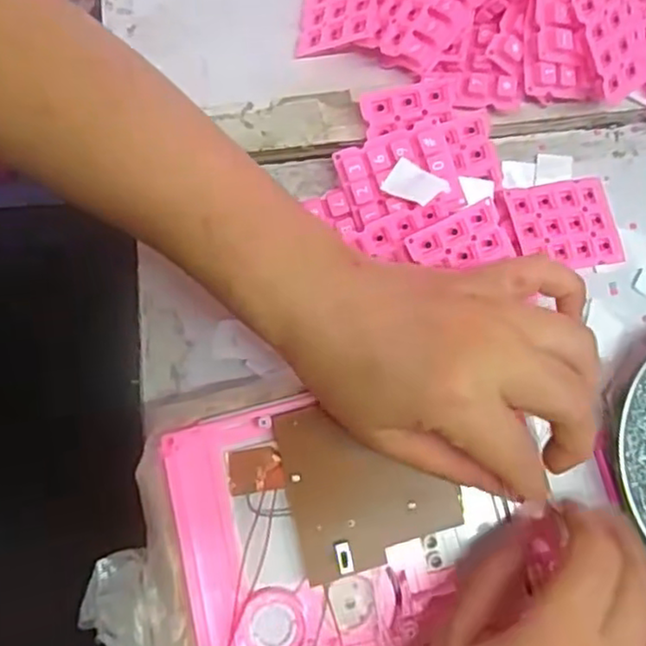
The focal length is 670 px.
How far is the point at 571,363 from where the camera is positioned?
256 mm

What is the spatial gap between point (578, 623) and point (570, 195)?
0.214m

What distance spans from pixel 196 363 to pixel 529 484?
18.2cm

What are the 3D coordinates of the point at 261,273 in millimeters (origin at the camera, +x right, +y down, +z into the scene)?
(-24, -20, 268)

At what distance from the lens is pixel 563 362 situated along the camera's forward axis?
0.839ft

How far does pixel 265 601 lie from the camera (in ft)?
1.039

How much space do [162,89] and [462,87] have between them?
15.6cm

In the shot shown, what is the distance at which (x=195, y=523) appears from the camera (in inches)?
12.70

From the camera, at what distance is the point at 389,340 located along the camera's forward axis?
257mm

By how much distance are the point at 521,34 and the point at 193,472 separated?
271 mm

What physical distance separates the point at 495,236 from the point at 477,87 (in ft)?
0.271

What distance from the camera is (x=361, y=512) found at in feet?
1.019

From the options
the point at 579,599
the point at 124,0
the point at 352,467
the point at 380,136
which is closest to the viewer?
the point at 579,599

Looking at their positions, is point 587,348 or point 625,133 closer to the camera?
point 587,348

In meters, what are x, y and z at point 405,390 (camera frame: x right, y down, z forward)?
(0.031, 0.025, 0.253)

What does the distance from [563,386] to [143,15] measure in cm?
31.5

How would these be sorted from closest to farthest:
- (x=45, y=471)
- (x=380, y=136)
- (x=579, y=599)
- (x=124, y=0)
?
(x=579, y=599) < (x=380, y=136) < (x=124, y=0) < (x=45, y=471)

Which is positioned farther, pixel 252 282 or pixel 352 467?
pixel 352 467

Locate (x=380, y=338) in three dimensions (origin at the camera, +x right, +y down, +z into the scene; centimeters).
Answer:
(2.2, 0.6, 25.8)

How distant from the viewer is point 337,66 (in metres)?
0.371

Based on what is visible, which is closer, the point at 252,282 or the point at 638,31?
the point at 252,282

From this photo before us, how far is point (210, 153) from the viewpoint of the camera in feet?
0.940

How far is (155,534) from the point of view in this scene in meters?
0.319
